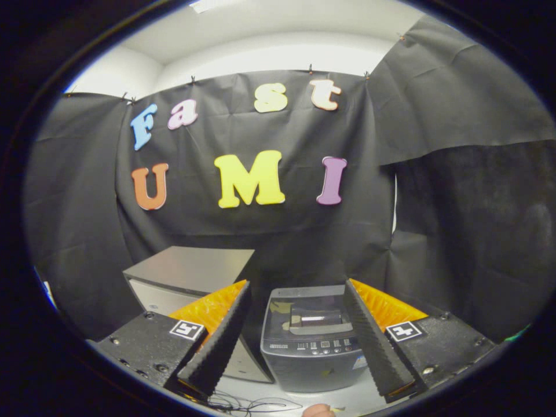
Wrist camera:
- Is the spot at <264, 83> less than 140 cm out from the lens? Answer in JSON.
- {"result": true}
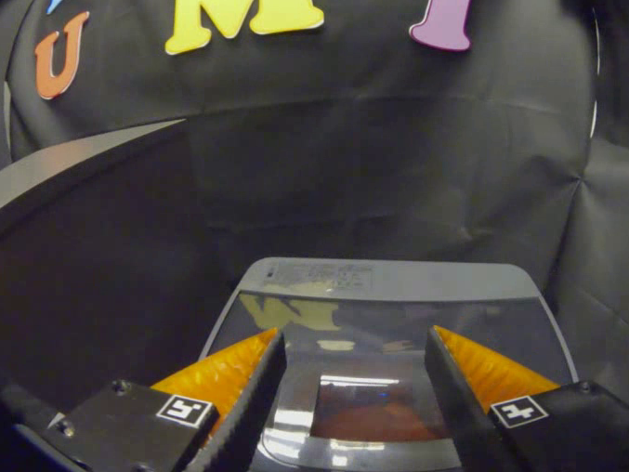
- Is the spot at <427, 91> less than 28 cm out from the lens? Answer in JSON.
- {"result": false}
